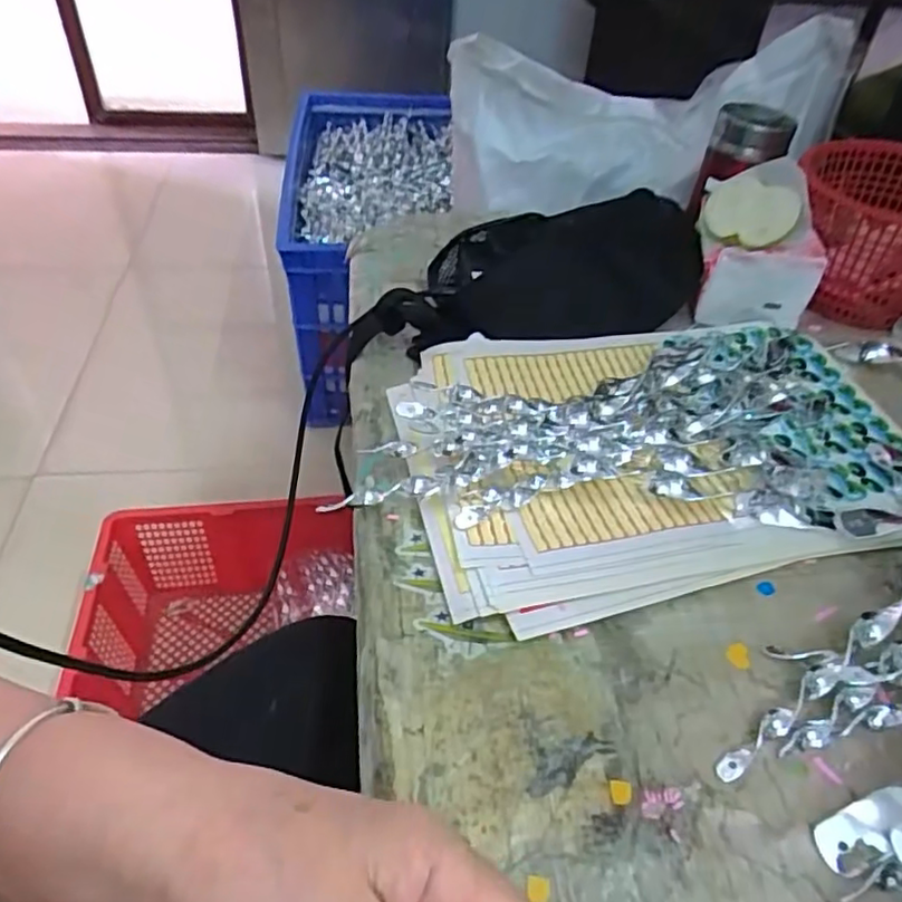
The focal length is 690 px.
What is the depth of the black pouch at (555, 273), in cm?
62.9
